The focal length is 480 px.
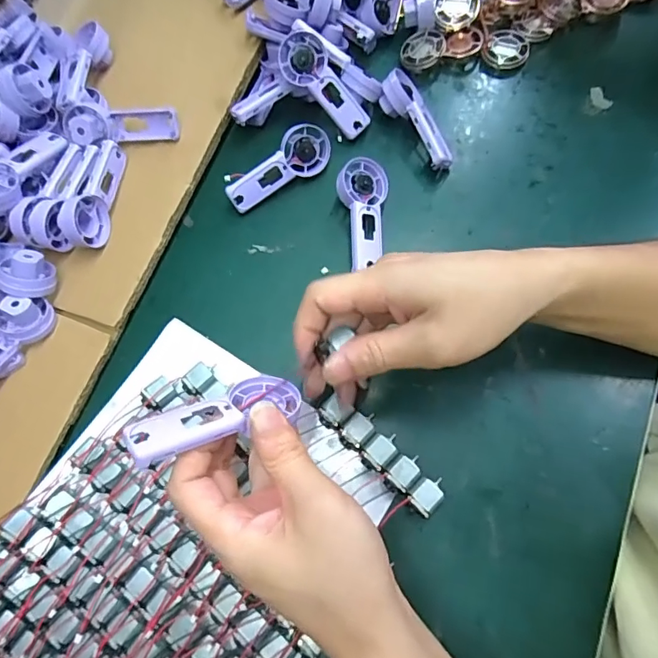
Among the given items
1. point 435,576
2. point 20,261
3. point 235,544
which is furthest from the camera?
point 20,261

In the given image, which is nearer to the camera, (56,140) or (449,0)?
(56,140)

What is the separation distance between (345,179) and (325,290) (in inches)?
5.93

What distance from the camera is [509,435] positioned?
0.339 meters

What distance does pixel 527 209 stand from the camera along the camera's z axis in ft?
1.306

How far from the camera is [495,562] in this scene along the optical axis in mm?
315

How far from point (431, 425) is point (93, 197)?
1.014ft

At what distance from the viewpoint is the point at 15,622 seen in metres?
0.297

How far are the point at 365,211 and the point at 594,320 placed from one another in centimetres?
17.4

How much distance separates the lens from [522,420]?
1.115 ft

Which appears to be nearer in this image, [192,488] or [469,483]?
[192,488]

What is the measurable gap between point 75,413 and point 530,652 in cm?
33.7

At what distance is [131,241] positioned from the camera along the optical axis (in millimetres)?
382

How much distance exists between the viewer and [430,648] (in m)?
0.228

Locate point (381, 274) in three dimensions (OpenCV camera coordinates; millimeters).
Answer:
(27, -29, 258)

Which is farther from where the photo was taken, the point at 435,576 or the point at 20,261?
the point at 20,261

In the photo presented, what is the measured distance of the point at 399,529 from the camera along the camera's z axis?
1.050 feet

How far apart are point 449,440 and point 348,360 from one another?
12.1 cm

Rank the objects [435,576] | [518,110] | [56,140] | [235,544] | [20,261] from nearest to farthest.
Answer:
1. [235,544]
2. [435,576]
3. [20,261]
4. [56,140]
5. [518,110]

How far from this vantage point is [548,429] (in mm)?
338

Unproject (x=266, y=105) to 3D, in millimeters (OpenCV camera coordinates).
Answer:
(-54, -191, 407)

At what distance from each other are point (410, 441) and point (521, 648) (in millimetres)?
133

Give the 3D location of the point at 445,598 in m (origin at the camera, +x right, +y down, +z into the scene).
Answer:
(0.071, 0.166, 0.303)
